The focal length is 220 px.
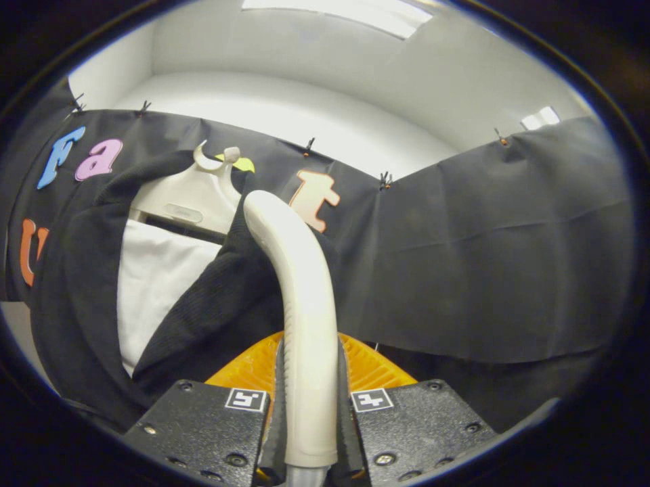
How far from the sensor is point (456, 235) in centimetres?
52.4

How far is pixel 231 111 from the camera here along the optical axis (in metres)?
0.767

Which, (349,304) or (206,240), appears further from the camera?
(349,304)

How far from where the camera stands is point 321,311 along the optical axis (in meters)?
0.108

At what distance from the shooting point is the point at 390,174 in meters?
0.973

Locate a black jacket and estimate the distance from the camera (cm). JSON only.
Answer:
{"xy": [200, 305], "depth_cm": 15.0}

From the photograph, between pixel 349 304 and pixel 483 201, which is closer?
pixel 483 201

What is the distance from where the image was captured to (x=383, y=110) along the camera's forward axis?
1.309 meters

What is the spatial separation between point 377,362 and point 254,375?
0.198 feet

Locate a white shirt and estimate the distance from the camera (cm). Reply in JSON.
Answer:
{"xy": [160, 277], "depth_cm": 15.5}

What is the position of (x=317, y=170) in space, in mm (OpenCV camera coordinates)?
(-26, -337, 827)

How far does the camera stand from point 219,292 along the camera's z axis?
0.160 meters

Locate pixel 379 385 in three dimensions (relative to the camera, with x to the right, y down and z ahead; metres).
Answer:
(0.024, 0.070, 0.071)

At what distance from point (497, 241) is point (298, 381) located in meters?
0.539

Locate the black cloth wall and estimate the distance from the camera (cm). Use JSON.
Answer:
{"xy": [484, 257], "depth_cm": 42.6}

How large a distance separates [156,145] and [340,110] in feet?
3.416

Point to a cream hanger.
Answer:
[190, 197]

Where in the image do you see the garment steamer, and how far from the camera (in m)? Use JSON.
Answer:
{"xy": [298, 284], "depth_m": 0.114}

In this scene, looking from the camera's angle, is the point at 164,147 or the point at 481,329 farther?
the point at 164,147

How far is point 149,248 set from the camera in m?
0.158

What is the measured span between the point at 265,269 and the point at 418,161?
4.684 ft

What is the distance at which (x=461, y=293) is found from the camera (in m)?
0.458
